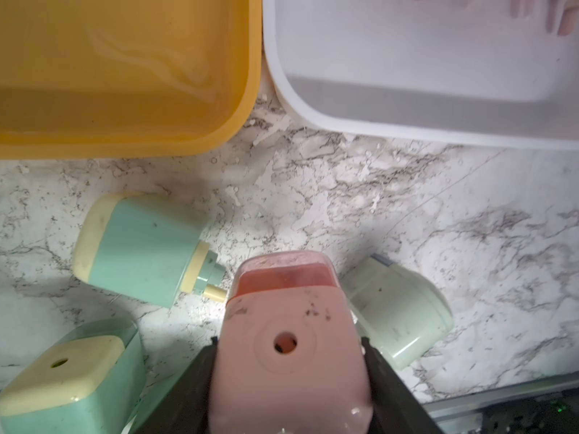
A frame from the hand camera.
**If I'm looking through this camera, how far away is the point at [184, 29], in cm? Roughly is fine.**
roughly 20 centimetres

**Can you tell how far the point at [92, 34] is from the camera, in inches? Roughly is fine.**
roughly 7 inches

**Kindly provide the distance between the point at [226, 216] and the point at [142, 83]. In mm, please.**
roughly 121 millimetres

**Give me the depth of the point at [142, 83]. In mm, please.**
roughly 196 millimetres

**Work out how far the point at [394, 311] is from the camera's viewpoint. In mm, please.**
roughly 179 millimetres

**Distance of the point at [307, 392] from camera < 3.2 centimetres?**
no

